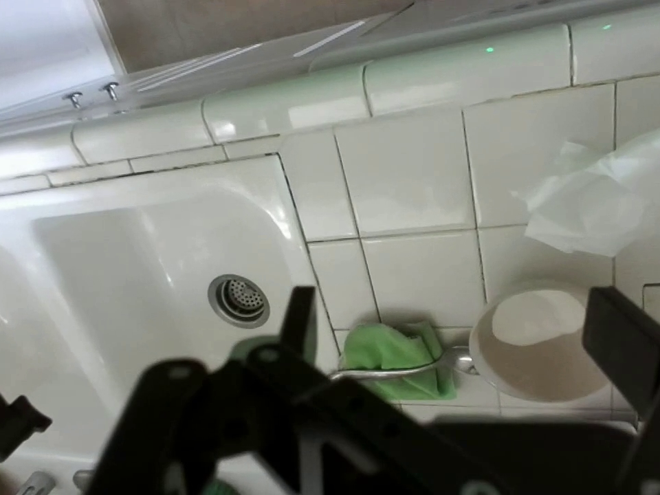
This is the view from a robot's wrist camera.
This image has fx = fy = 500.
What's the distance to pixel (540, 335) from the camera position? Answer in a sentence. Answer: From where the picture was taken, pixel (540, 335) is about 46.5 cm away.
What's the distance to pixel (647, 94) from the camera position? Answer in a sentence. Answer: From where the picture was taken, pixel (647, 94) is about 35.7 cm away.
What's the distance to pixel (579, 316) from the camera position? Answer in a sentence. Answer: From where the picture was taken, pixel (579, 316) is about 44.4 cm away.
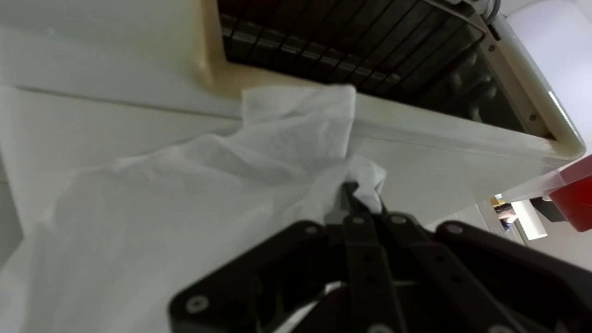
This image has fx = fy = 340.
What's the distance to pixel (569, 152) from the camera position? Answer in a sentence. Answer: From where the picture was taken, pixel (569, 152) is about 25.2 cm away.
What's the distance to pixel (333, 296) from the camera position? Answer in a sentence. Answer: From where the picture was taken, pixel (333, 296) is about 9.1 cm away.
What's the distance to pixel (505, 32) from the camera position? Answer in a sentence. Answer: From where the picture was taken, pixel (505, 32) is about 30.9 cm away.
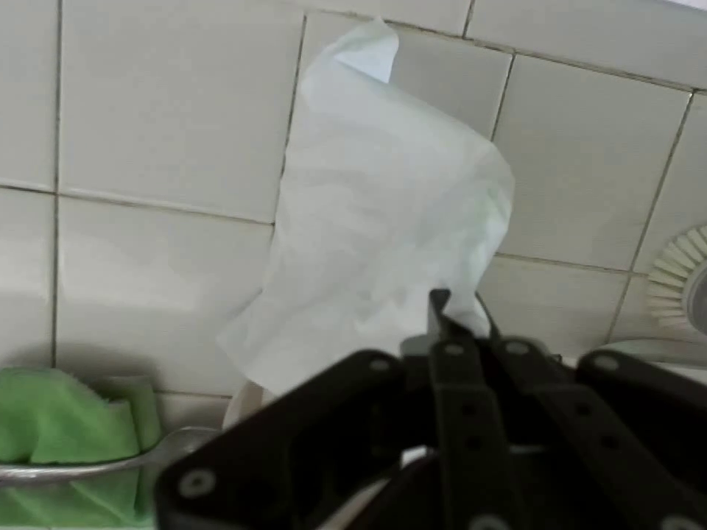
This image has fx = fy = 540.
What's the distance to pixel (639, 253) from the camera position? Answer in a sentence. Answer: From where the picture was taken, pixel (639, 253) is about 33.3 cm away.
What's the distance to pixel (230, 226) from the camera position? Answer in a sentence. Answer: From where the picture was taken, pixel (230, 226) is about 29.8 cm away.
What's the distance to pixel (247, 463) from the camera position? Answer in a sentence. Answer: From where the picture was taken, pixel (247, 463) is about 9.0 cm away.
